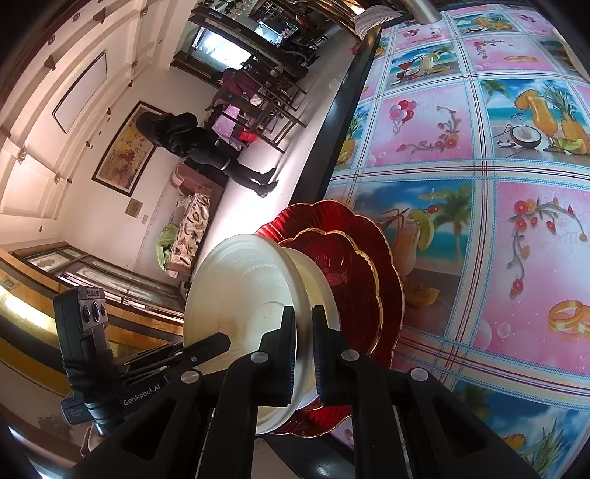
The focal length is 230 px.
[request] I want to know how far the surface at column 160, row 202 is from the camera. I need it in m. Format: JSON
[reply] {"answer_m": 3.63}
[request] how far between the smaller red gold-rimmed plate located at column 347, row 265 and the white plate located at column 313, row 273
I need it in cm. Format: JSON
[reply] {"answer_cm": 4}
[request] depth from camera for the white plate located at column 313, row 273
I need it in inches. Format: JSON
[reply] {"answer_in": 6}
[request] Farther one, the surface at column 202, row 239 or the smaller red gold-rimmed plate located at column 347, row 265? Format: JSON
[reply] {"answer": "surface at column 202, row 239"}
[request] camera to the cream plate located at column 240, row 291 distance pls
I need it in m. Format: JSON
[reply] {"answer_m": 0.19}
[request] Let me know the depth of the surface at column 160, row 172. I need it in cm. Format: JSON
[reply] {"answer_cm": 355}
